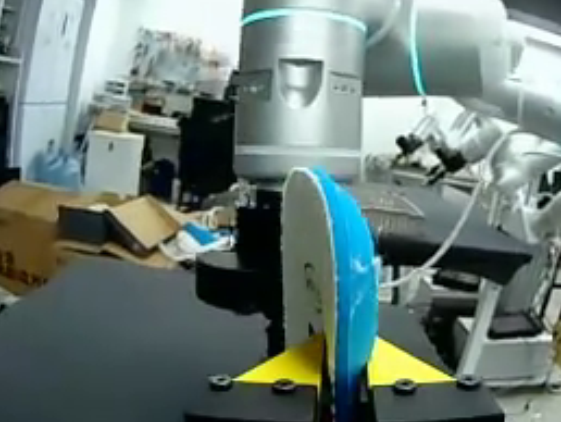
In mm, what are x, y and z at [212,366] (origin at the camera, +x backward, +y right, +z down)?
(-606, -98, 214)

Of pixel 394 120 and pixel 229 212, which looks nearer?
pixel 229 212

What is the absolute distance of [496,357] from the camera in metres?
1.742

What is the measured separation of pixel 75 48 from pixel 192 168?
2092 millimetres

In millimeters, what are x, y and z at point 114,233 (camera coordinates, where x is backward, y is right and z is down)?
(-1586, -602, 89)

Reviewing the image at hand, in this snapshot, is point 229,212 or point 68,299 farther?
point 229,212

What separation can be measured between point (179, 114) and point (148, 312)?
448.5 cm

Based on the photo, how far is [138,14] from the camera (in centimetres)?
488.4

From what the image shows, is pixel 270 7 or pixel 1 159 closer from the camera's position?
pixel 270 7

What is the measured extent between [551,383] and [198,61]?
4.620m

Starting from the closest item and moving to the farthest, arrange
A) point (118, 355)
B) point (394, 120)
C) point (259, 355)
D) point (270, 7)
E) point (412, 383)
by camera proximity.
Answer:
1. point (412, 383)
2. point (270, 7)
3. point (118, 355)
4. point (259, 355)
5. point (394, 120)

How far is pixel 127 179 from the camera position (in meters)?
4.064

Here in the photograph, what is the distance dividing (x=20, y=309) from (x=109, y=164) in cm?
361.5

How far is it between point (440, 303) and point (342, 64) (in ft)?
6.995

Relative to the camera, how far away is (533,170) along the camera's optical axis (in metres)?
1.439

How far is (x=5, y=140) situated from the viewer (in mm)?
3587

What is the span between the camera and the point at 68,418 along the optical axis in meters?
0.435

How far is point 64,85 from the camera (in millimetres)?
4349

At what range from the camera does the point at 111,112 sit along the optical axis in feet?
14.729

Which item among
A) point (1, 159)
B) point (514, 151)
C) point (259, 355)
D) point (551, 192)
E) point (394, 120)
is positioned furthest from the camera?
point (394, 120)

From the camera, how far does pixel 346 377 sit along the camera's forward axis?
10.6cm

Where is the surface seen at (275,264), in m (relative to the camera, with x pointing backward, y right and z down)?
(-0.309, -0.004, 0.036)

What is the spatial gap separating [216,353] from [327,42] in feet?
1.607
